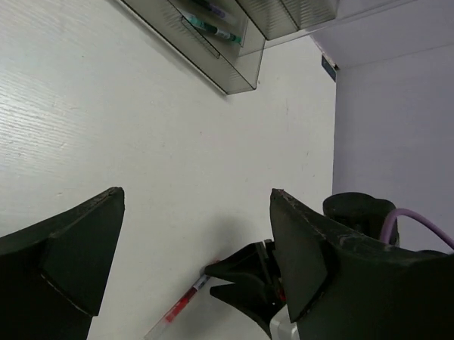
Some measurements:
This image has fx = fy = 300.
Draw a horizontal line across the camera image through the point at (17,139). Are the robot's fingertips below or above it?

Below.

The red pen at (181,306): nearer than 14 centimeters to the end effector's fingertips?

No.

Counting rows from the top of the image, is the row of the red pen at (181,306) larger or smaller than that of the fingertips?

Larger.

